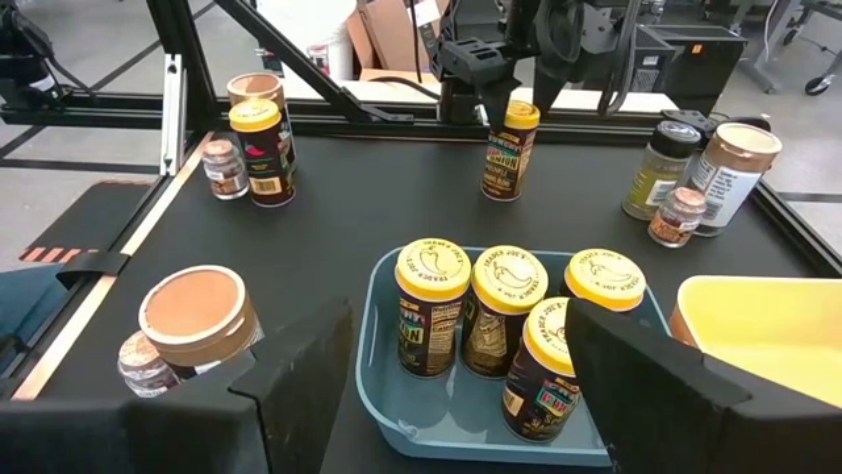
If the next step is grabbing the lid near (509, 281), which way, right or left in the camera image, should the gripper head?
right
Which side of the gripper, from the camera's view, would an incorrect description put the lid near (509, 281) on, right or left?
left
